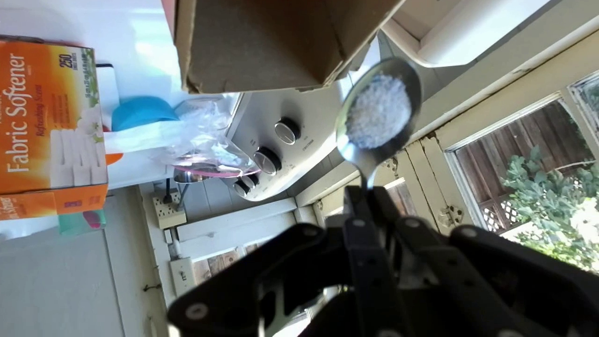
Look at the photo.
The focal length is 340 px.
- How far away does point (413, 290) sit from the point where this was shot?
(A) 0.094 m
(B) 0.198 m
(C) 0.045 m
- A
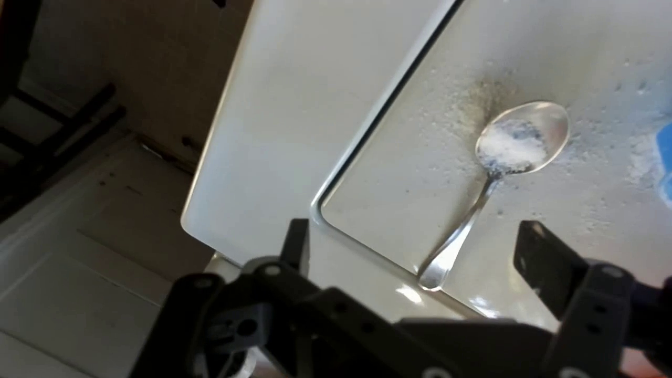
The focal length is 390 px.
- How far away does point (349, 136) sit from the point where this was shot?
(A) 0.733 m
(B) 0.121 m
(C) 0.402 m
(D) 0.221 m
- D
